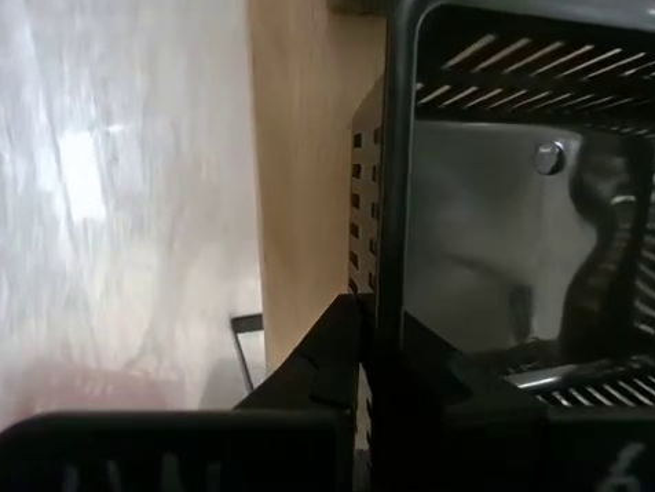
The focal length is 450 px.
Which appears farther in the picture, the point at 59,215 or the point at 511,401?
the point at 59,215

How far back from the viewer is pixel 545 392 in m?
0.186

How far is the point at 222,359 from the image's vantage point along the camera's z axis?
0.301m

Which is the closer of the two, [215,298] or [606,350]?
[606,350]

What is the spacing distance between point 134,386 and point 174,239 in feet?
0.324

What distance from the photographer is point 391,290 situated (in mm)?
79

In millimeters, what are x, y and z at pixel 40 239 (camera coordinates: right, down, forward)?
(-167, -4, 259)

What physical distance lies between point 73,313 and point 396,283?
255 mm

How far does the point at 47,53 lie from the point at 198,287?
15.8 cm

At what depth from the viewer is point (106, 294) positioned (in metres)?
0.274

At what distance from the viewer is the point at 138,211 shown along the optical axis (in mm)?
272

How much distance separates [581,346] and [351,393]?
6.69 inches

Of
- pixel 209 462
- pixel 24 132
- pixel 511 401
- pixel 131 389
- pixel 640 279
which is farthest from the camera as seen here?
pixel 131 389

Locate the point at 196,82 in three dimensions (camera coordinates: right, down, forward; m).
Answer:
(-0.079, -0.099, 0.271)

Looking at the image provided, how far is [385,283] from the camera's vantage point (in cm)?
8.0

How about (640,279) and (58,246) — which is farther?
(58,246)

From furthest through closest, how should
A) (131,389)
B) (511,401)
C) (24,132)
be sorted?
(131,389)
(24,132)
(511,401)

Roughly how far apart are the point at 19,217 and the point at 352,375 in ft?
0.859

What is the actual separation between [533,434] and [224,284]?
0.270m

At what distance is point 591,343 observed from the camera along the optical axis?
0.194 meters

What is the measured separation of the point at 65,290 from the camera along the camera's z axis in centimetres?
26.7

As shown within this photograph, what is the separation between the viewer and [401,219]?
0.078 m

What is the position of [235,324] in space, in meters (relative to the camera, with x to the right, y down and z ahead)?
(-0.061, 0.052, 0.300)
